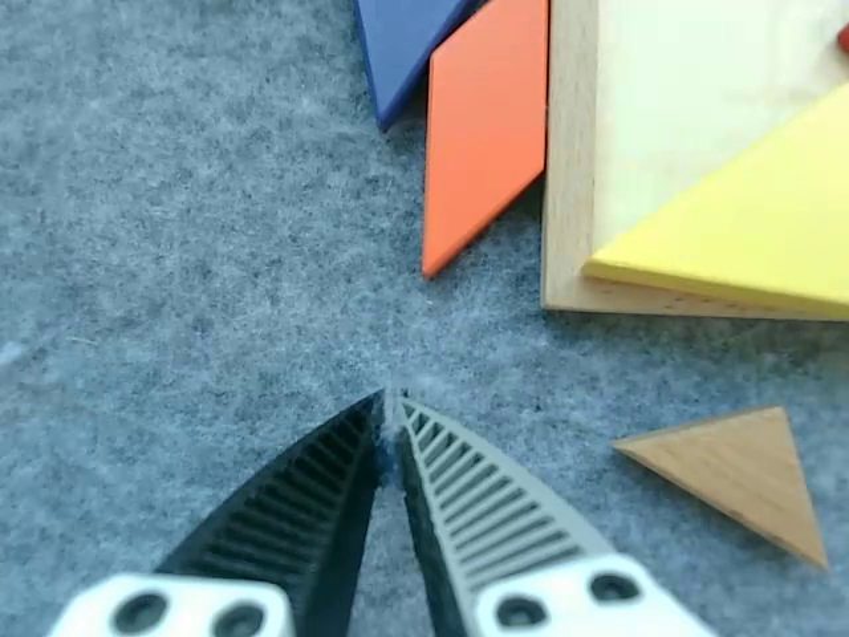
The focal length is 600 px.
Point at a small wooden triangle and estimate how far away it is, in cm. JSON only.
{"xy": [731, 471], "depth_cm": 11.6}
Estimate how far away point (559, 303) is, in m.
0.121
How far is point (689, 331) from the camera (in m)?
0.128
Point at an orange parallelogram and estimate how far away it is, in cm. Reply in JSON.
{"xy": [483, 126], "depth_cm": 12.4}
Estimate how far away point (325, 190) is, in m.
0.134
